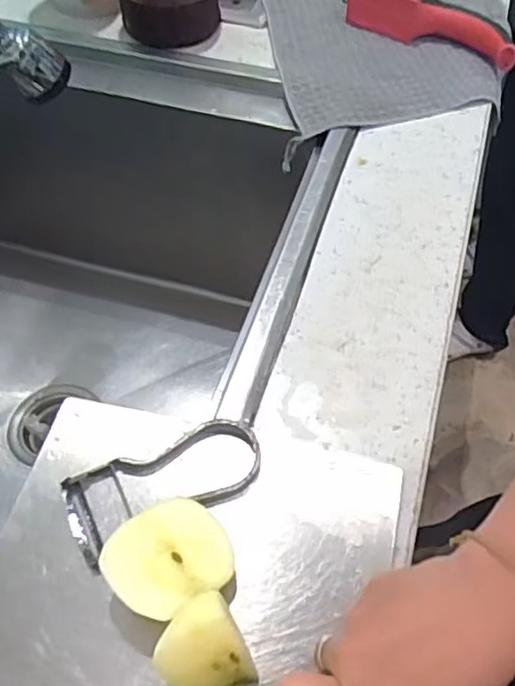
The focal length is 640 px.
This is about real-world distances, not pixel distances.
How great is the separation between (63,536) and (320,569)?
0.502 ft

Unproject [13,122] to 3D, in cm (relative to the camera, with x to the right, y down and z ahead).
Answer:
(-27.3, -24.9, 73.6)

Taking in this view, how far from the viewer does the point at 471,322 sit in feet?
4.21

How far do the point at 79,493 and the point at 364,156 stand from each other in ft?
1.26

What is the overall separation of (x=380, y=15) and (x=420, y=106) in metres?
0.12

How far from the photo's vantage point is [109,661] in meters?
0.35

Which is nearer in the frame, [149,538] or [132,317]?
[149,538]

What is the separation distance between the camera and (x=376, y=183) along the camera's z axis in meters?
0.56

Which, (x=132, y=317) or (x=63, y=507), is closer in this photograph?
(x=63, y=507)

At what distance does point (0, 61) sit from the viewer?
55.7cm

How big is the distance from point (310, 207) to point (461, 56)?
11.17 inches

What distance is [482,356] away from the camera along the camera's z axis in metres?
1.32

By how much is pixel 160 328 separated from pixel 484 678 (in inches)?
24.52

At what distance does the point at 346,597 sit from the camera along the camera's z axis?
0.37m

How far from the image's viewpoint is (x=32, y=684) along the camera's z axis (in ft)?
1.12

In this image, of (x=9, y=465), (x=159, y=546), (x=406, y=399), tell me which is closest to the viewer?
(x=159, y=546)

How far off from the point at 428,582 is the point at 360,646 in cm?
4.2

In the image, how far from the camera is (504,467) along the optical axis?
1214mm

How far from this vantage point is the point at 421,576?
11.70 inches

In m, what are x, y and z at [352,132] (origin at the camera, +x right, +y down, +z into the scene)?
(0.090, -0.200, 0.596)

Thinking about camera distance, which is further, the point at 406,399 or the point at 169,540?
the point at 406,399

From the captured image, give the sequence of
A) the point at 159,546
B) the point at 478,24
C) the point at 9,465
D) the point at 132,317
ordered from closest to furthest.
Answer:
the point at 159,546 → the point at 478,24 → the point at 9,465 → the point at 132,317

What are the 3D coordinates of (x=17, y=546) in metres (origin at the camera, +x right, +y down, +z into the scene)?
(-0.139, 0.118, 0.384)
